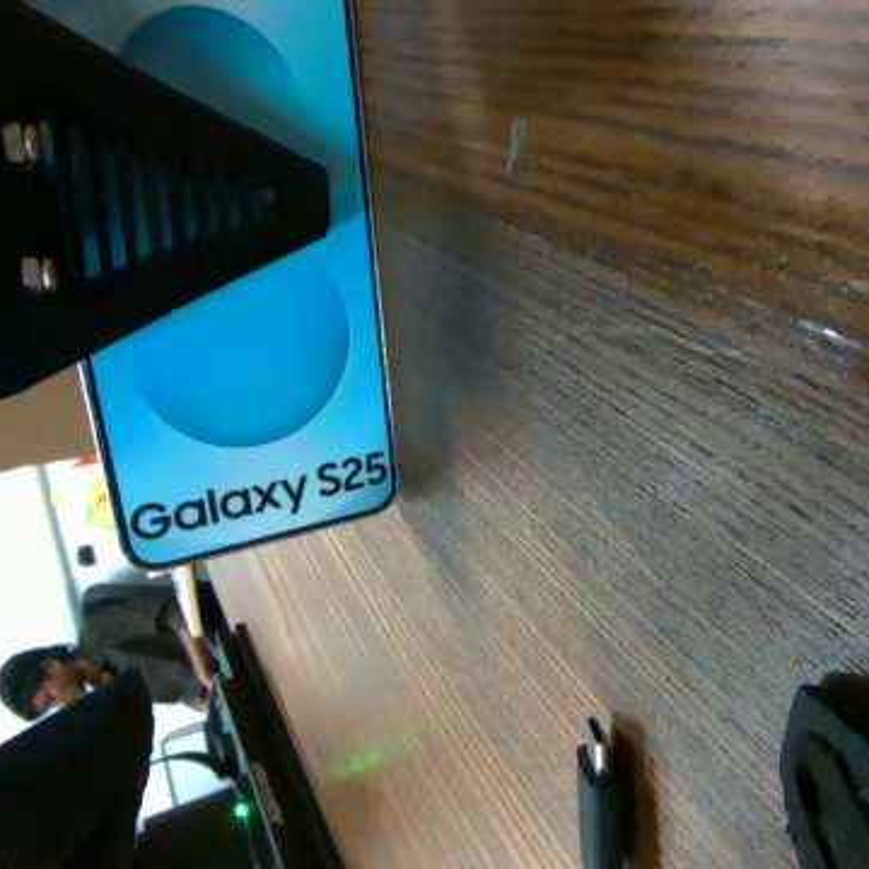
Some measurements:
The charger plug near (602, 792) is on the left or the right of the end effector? right
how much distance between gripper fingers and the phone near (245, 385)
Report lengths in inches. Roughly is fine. 4 inches
